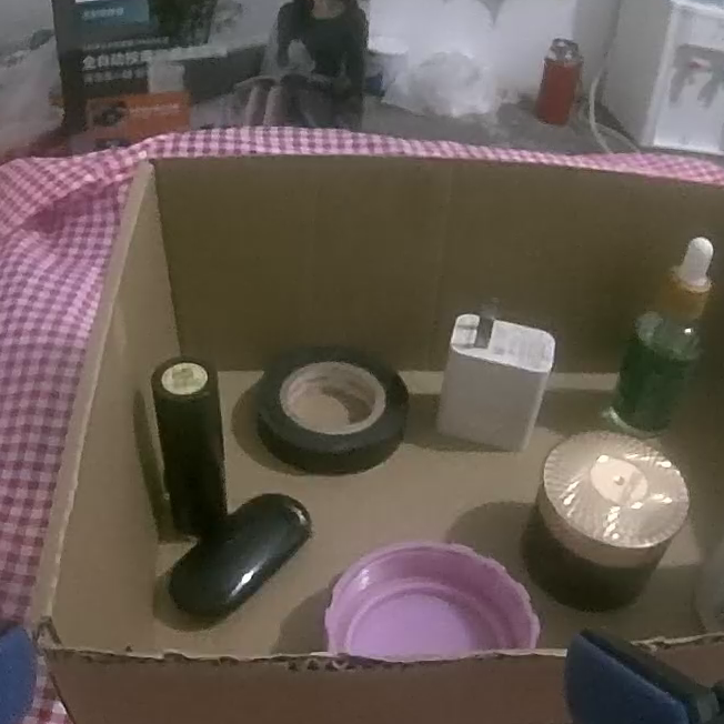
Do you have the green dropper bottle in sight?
Yes
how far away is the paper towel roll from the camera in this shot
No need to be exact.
I can't find the paper towel roll in this picture.
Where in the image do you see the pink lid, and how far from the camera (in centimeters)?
(x=429, y=603), 30cm
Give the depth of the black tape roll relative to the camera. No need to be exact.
From the lens, the black tape roll is about 36cm away.
